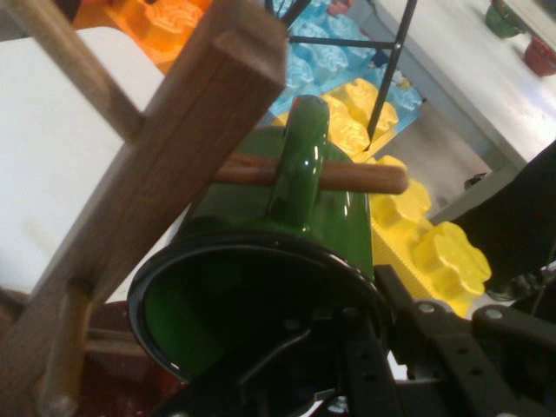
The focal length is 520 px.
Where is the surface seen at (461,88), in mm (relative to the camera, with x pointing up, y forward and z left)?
(259, 1144, -395)

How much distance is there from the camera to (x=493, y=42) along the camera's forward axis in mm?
1522

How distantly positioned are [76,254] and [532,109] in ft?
4.693

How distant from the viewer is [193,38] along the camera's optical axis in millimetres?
136

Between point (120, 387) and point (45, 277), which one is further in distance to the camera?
point (120, 387)

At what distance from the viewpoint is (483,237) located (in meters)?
0.942

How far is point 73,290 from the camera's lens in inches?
7.10

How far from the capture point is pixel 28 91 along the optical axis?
1.553ft

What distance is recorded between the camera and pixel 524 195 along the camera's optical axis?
2.886 ft

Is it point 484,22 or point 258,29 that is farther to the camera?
point 484,22

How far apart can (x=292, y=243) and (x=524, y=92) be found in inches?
58.01

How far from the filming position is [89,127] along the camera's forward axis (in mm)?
491

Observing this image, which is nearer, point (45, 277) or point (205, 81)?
point (205, 81)

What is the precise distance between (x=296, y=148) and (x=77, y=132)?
0.385 m

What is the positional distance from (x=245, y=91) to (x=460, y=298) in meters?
0.759

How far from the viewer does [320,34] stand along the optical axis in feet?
3.324

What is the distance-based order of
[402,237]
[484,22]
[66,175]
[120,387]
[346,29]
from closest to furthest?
[120,387], [66,175], [402,237], [346,29], [484,22]

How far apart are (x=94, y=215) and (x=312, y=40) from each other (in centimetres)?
82.0

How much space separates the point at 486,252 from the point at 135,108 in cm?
89.3

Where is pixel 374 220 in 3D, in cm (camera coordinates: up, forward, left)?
(-2.0, 83.2, -15.2)

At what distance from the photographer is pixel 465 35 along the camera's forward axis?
4.574ft

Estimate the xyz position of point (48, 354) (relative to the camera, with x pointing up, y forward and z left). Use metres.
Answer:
(-0.062, 0.225, 0.098)

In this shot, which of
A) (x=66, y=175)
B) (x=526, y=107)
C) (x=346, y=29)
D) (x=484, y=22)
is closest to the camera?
(x=66, y=175)
